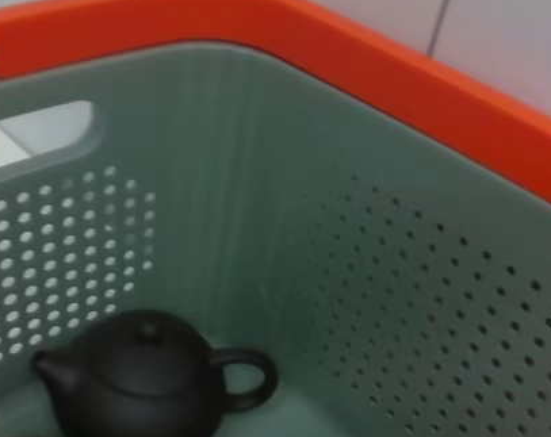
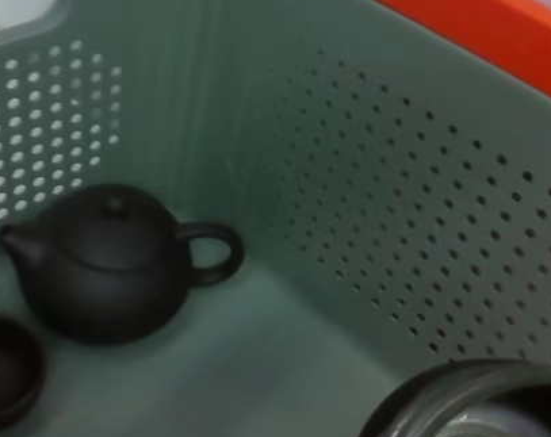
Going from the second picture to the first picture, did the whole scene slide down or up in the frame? down
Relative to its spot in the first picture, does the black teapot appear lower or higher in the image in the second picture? higher
